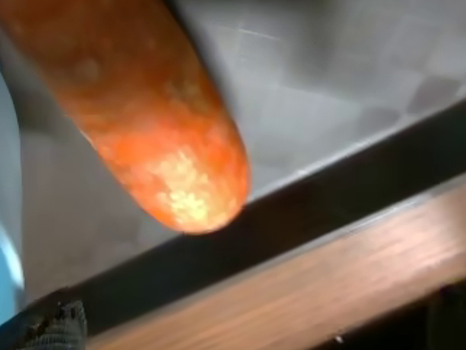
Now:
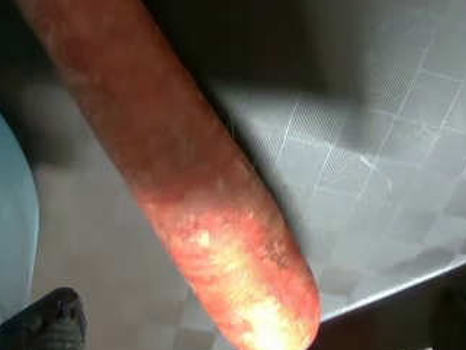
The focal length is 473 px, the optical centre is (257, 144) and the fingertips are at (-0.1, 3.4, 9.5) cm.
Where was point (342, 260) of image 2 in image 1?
[275, 125]
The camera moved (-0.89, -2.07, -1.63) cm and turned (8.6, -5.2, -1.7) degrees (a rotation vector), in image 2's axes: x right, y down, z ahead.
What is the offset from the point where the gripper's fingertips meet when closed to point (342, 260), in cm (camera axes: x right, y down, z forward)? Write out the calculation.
Match in image 1: (275, 125)
Lens distortion: small
With the camera's turn undone = (275, 125) rotated by (-8.6, 5.2, 1.7) degrees = (318, 198)
Disparity in y = 198 - 260 = -62 px
Pixels from centre = 198 - 144 = 54 px
Depth = (focal length * move down - pixels from centre * move ahead) / disparity = (473 * (-2.07) - 54 * (-1.63)) / (-62) = (-979.11 - (-88.02)) / (-62) = -891.09 / (-62) = 14.4 cm
Right of the camera = (x - centre x) * depth / focal length = (342 - 257) * 14.4 / 473 = 2.6 cm
Down from the camera = (y - centre y) * depth / focal length = (260 - 144) * 14.4 / 473 = 3.5 cm
Offset = (right, down, depth) - fingertips = (2.6, 3.5, 14.4) - (-0.1, 3.4, 9.5) = (2.7, 0.1, 4.9) cm
If I closed now, would that point be between the fingertips? no
